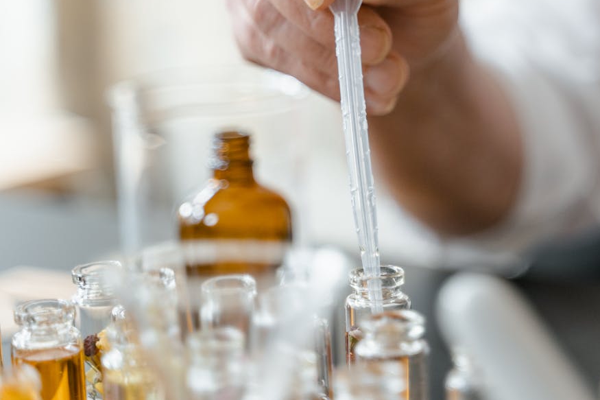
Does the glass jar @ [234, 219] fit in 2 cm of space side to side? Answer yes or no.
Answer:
No
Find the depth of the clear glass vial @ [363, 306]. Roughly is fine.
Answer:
46 cm
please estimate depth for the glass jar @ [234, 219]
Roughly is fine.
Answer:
65 cm
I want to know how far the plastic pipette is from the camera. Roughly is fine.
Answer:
52 cm
